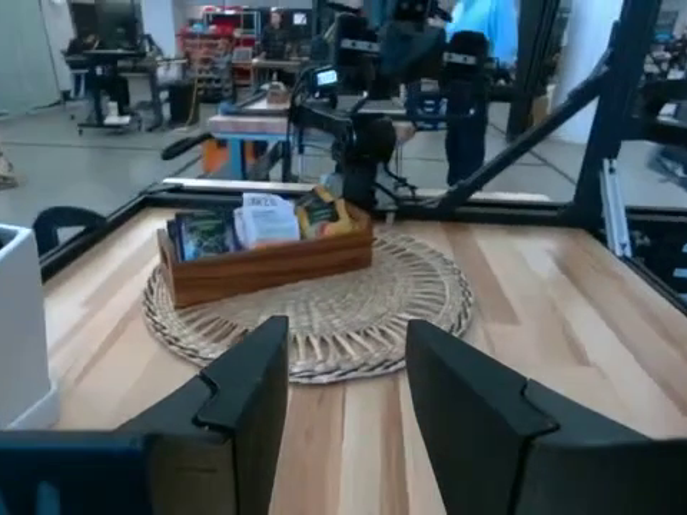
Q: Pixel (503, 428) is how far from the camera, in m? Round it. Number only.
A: 0.07
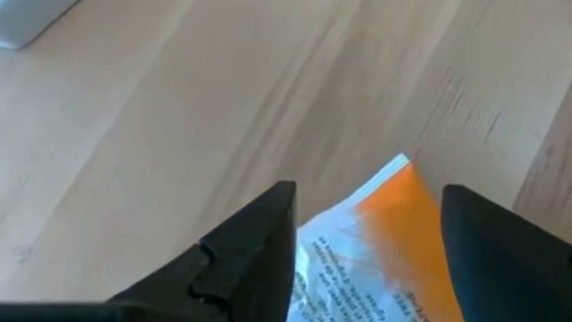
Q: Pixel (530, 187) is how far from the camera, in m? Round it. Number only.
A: 0.14
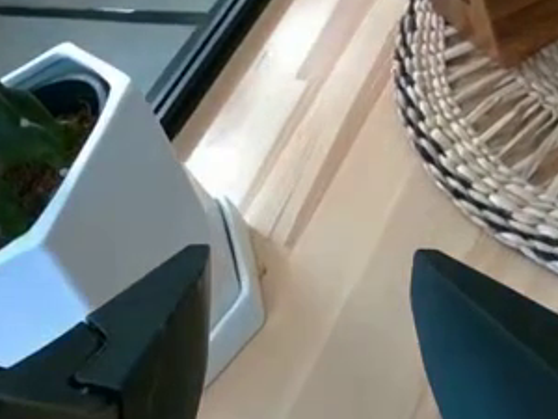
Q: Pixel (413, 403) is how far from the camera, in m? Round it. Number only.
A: 0.26
